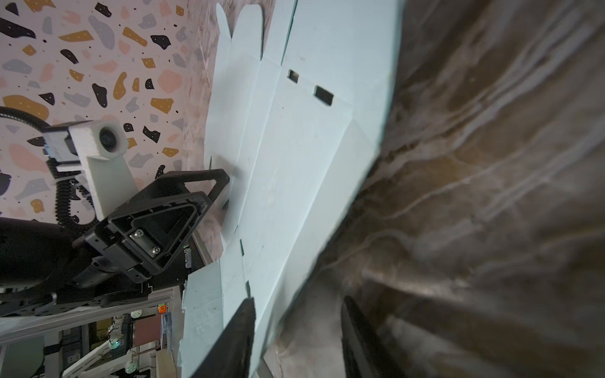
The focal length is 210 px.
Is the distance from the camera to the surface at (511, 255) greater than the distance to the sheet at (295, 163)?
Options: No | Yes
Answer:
No
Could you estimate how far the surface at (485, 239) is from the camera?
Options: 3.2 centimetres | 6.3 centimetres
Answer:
6.3 centimetres
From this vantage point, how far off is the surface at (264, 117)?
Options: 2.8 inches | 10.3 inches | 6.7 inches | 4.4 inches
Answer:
6.7 inches
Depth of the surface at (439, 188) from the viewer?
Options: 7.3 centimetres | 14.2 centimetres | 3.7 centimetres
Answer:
7.3 centimetres
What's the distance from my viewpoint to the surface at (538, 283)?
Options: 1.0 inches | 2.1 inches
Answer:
2.1 inches
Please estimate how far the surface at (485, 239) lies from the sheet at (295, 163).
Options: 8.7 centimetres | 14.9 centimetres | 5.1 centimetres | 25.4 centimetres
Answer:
8.7 centimetres
